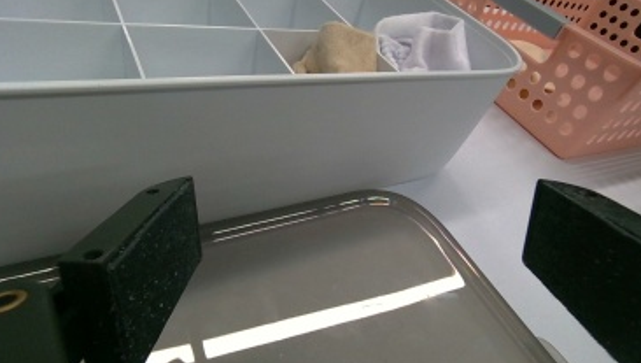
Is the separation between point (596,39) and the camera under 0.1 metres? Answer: No.
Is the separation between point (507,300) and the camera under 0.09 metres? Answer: No.
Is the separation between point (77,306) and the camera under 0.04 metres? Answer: No.
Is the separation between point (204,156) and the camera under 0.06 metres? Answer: No.
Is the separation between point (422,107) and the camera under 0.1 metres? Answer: No.
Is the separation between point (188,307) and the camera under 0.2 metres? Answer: Yes.
